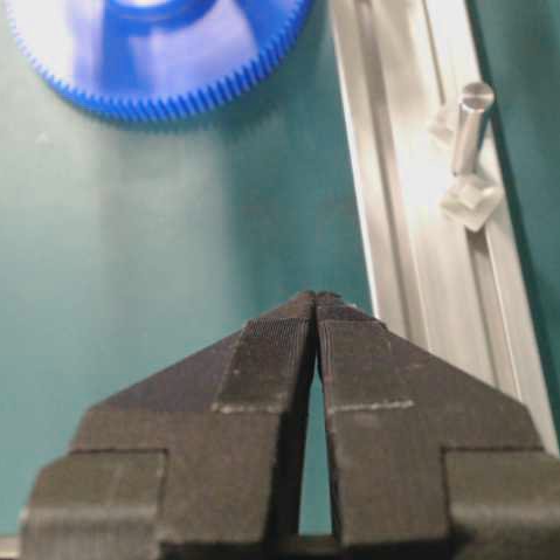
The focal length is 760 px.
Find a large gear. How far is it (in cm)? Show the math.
Position in the image: (125, 59)
Edge pixels: (32, 60), (280, 60)
Size in the image = 280 − 32 = 248 px
Actual size ≈ 12.1 cm
Depth = focal length × actual size / size in the image = 760 × 12.1 / 248 = 37.1 cm
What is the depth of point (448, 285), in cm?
30.5
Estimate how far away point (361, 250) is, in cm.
32.8
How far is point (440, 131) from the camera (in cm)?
30.9
